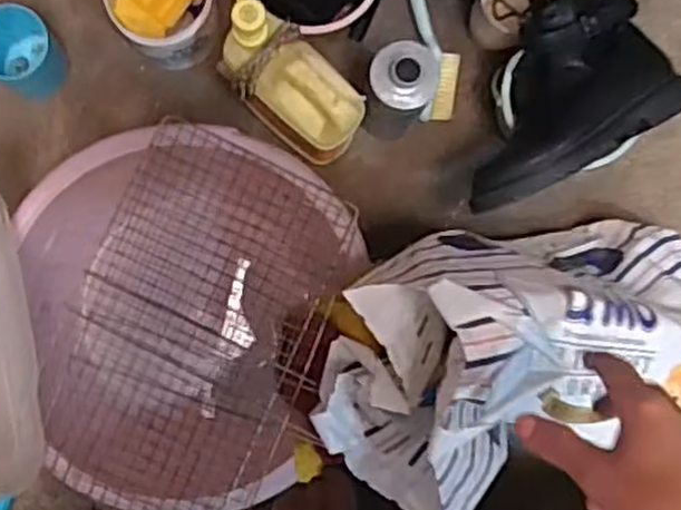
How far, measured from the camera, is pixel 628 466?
1.355ft

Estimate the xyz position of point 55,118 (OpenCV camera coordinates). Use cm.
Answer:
(-33.4, -16.0, 94.8)

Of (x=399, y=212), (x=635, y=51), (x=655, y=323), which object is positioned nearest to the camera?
(x=655, y=323)

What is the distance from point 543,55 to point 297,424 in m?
0.434

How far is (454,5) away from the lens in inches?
37.84

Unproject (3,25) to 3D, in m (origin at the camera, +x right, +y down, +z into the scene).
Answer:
(-0.362, -0.247, 0.864)

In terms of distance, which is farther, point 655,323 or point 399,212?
point 399,212

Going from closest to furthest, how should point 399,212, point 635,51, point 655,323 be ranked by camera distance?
point 655,323, point 635,51, point 399,212

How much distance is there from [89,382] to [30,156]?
0.318 meters

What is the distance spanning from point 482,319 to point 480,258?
11.4 centimetres

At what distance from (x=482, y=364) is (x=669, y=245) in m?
0.392

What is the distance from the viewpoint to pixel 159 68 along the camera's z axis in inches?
36.16

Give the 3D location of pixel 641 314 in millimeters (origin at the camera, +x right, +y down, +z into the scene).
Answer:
(260, 51, 727)

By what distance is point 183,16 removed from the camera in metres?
0.837

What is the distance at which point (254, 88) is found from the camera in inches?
30.19

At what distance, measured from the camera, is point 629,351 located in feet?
2.367

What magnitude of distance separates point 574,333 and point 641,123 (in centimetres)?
25.7

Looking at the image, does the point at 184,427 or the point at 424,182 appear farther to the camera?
the point at 424,182

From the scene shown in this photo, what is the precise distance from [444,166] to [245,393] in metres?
0.362

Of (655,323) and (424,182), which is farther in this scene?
(424,182)

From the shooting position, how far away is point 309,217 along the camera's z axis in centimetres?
78.5

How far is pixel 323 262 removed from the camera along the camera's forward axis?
0.786 metres

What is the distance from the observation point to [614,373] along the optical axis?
0.473 m
